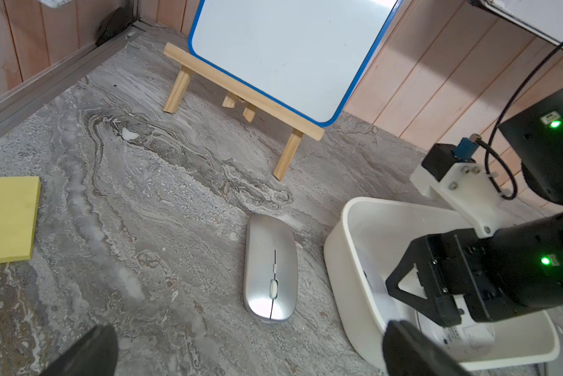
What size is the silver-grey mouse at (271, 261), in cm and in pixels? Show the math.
True size ≈ 10.2 cm
Edge pixels: (269, 320), (273, 217)
Size in the image = √((273 − 269)² + (320 − 217)²) = 103 px
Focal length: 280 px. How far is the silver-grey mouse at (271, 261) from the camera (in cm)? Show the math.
Distance = focal length × true size / size in the image = 280 × 10.2 / 103 = 27.7 cm
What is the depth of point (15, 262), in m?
0.23
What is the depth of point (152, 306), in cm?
24.4
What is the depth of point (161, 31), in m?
0.53
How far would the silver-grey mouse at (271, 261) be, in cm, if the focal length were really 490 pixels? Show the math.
Distance = focal length × true size / size in the image = 490 × 10.2 / 103 = 48.5 cm
